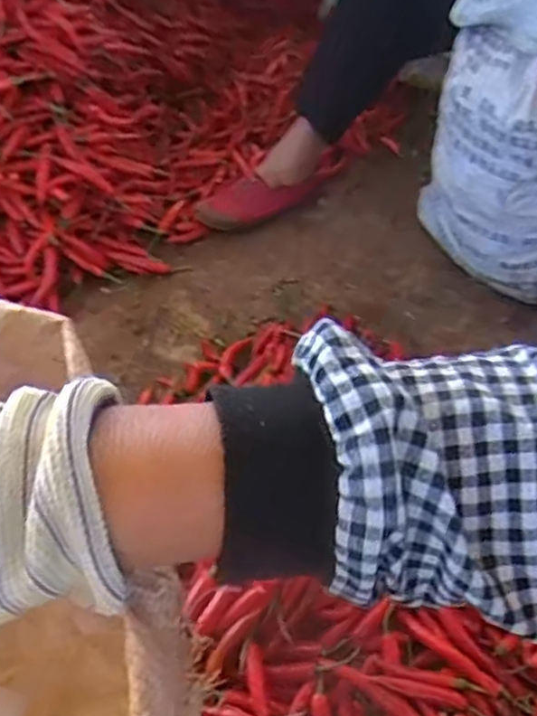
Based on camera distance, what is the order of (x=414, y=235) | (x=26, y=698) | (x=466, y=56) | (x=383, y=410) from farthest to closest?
(x=414, y=235) > (x=466, y=56) > (x=26, y=698) > (x=383, y=410)

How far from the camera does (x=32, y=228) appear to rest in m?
1.24

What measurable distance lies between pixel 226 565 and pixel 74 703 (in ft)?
0.22

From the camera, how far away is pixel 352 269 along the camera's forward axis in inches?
49.83

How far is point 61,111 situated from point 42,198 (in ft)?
0.48

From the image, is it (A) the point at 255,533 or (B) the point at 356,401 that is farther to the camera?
(A) the point at 255,533

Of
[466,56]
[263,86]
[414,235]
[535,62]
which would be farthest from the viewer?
[263,86]

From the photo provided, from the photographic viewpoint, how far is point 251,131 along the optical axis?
4.990 feet

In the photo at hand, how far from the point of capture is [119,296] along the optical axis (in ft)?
4.10

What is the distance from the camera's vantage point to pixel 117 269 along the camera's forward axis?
128.2cm

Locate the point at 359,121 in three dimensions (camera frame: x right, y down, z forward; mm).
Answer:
(184, -461, 1448)

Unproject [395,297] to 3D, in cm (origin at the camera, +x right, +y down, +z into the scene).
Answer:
(20.7, -9.5, 114.5)

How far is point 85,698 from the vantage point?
22.7 cm

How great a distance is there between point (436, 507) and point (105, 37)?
4.354 feet

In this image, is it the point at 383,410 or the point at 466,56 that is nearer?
the point at 383,410

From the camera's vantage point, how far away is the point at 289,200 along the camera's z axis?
4.476ft

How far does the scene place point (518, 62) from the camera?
858 millimetres

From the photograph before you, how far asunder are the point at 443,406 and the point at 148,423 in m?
0.09

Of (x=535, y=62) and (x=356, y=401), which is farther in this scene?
(x=535, y=62)

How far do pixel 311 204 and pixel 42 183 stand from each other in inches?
18.62

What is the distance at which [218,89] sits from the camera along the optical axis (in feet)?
5.64

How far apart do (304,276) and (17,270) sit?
47.8cm

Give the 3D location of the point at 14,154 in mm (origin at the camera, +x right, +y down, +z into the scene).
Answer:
(-392, -312, 1202)
